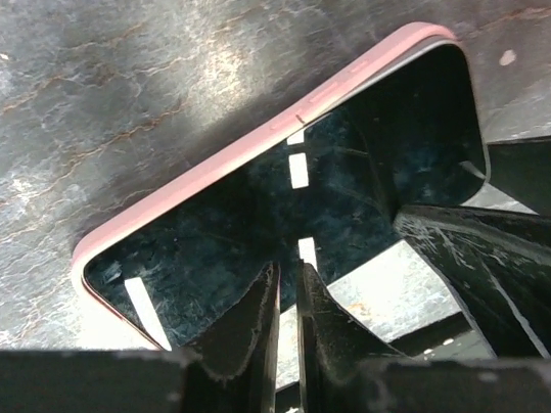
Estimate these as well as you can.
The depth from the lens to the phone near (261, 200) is 153 mm.
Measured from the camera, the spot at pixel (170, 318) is 167 mm away.
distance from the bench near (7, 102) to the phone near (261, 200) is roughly 78 mm
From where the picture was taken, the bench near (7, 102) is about 119 mm away.
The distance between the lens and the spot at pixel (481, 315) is 146 mm.
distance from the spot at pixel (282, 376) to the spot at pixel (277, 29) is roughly 170 mm
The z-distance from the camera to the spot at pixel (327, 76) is 149 mm.
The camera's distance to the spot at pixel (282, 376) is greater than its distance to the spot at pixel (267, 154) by 84 mm.
